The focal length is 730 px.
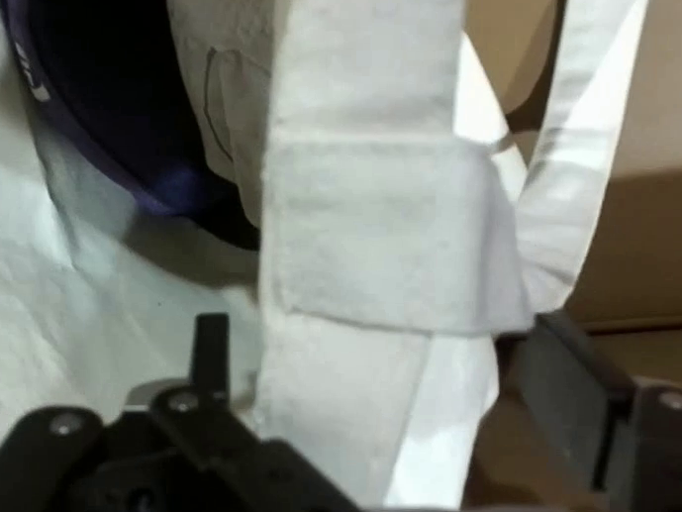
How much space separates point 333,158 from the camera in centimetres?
14.6

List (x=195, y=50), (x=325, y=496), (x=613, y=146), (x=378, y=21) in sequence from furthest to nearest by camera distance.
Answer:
(x=613, y=146), (x=195, y=50), (x=378, y=21), (x=325, y=496)

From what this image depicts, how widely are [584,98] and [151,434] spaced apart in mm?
268

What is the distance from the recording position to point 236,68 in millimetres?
257

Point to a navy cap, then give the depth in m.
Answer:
(96, 72), 0.277 m

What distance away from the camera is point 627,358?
371 millimetres

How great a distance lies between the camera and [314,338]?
148 mm

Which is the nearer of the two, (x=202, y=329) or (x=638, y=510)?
(x=638, y=510)

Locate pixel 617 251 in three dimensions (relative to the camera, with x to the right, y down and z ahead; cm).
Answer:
(13.2, -0.2, 37.1)

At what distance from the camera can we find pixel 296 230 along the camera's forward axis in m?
0.149

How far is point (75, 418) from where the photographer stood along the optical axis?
10.9 cm

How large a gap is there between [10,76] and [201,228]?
0.126 meters

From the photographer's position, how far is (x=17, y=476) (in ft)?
0.309

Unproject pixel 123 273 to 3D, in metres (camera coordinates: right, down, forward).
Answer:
(-0.105, 0.008, 0.339)

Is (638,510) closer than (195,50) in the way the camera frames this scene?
Yes

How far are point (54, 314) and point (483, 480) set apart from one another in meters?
0.184

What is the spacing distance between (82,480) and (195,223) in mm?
288

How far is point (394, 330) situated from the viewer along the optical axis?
5.82 inches
